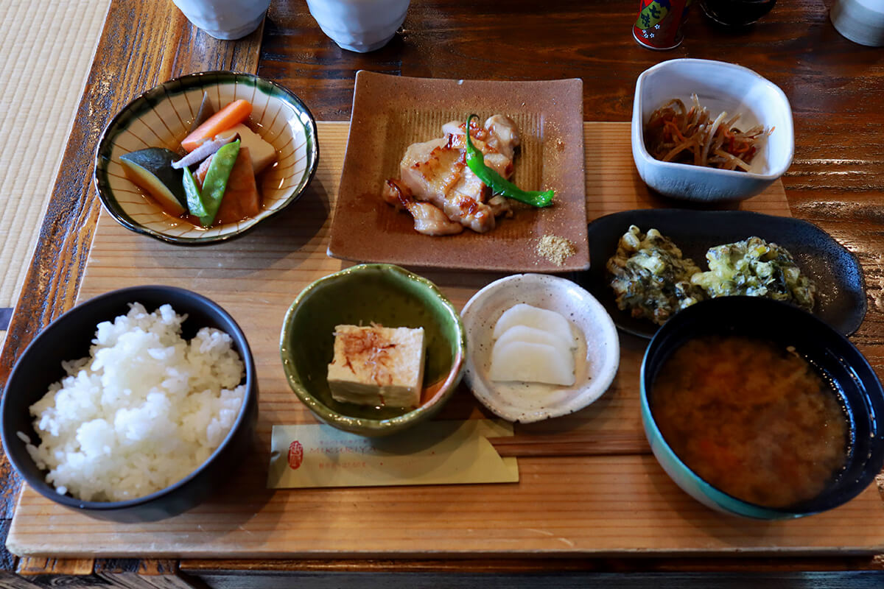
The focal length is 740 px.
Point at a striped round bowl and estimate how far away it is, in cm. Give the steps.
Location: (175, 123)
Edges: (96, 174), (314, 124)
Size in the image = sqrt((314 - 96)^2 + (174 - 124)^2) = 224 px
Real size: about 13.4 cm
Distance = focal length * real size / size in the image = 740 * 13.4 / 224 = 44.3 cm
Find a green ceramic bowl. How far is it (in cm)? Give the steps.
Location: (366, 308)
Edges: (279, 344), (465, 338)
Size in the image = sqrt((465 - 279)^2 + (344 - 338)^2) = 186 px
Real size: about 9.4 cm
Distance = focal length * real size / size in the image = 740 * 9.4 / 186 = 37.4 cm
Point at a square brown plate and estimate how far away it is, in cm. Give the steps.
Location: (423, 121)
Edges: (342, 176), (583, 167)
Size in the image = sqrt((583 - 342)^2 + (176 - 167)^2) = 241 px
Real size: about 15.0 cm
Distance = focal length * real size / size in the image = 740 * 15.0 / 241 = 46.1 cm
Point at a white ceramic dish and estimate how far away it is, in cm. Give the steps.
Location: (717, 100)
Edges: (633, 100), (793, 153)
Size in the image = sqrt((793 - 633)^2 + (153 - 100)^2) = 169 px
Real size: about 10.2 cm
Distance = focal length * real size / size in the image = 740 * 10.2 / 169 = 44.7 cm
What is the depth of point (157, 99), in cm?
44.1
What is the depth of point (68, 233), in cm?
44.5
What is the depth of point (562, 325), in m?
0.387
